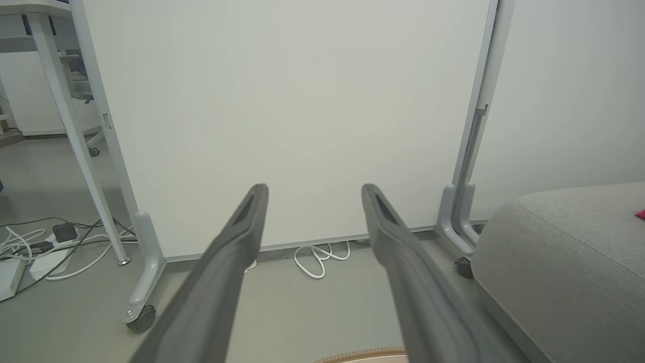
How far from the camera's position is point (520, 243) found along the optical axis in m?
0.488

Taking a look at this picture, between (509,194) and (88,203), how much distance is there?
1.894 metres

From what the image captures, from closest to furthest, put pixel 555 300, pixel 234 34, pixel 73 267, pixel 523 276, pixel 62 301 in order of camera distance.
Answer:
pixel 555 300
pixel 523 276
pixel 234 34
pixel 62 301
pixel 73 267

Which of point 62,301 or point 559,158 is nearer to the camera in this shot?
point 62,301

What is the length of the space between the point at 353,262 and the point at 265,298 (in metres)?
0.305

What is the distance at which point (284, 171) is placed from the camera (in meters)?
0.698

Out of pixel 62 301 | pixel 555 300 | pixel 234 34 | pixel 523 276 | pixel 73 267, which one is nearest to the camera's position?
pixel 555 300

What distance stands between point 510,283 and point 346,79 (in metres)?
0.598

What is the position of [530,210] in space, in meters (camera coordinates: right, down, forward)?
(0.438, 0.078, 0.503)

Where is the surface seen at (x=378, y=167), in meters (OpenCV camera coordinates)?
(0.169, -0.018, 0.750)

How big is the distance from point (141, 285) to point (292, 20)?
0.780m

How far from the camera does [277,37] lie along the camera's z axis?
567mm

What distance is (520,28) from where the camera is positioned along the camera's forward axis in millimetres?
661

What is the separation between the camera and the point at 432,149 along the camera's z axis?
761 millimetres

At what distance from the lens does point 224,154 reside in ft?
2.127

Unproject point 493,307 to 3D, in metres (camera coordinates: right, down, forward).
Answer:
(0.406, 0.320, 0.568)

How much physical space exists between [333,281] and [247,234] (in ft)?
2.437

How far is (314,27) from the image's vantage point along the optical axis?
57.4 centimetres

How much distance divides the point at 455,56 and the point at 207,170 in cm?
74.4

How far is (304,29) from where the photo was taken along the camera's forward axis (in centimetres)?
57.2

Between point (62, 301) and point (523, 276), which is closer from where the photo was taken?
point (523, 276)

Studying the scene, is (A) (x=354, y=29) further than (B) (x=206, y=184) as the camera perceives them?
No

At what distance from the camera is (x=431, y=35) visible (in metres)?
0.628
